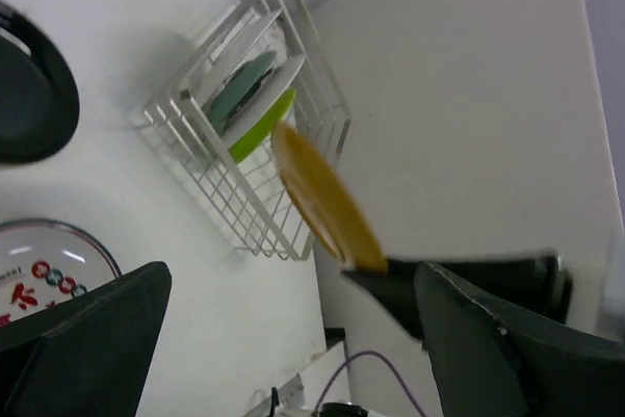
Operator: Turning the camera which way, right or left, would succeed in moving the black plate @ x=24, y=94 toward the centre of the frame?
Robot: Left
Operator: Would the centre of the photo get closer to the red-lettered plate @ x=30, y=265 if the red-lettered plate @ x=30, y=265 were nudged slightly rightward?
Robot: Yes
